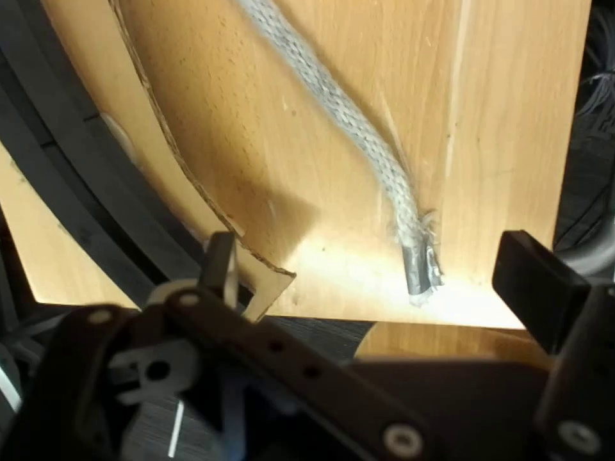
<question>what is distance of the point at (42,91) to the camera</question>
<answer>Close to 30.8 cm.</answer>
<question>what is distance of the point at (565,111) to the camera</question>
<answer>Close to 32.1 cm.</answer>
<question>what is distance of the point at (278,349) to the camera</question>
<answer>Close to 8.8 cm.</answer>
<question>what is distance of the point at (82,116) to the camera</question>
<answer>Close to 31.3 cm.</answer>
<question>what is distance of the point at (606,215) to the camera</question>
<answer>Close to 36.1 cm.</answer>
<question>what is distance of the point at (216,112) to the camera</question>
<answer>Close to 35.9 cm.</answer>
